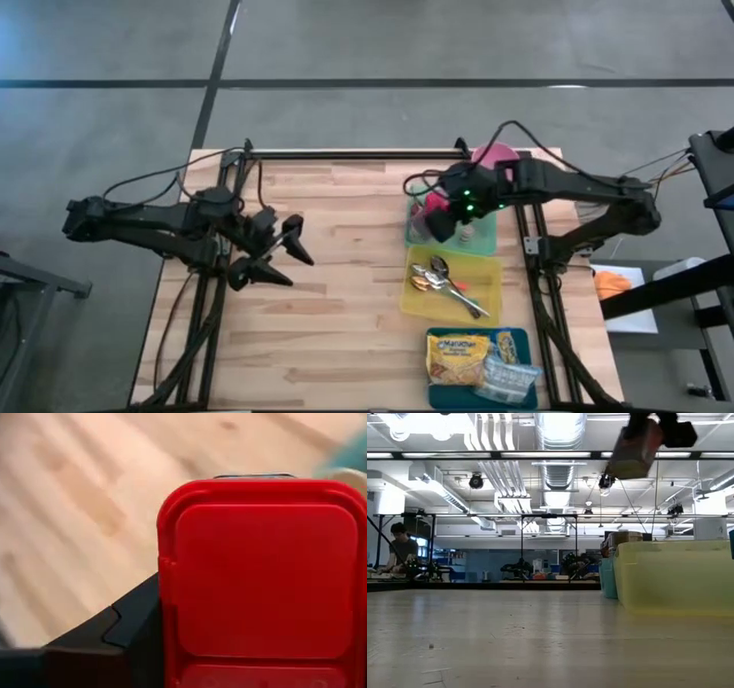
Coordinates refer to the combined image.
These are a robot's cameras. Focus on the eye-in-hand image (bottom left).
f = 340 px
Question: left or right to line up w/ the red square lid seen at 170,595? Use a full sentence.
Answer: Aligning the TCP with the red square lid seen at 170,595 requires a shift to the left.

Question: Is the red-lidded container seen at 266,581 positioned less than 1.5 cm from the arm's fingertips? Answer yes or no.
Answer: No.

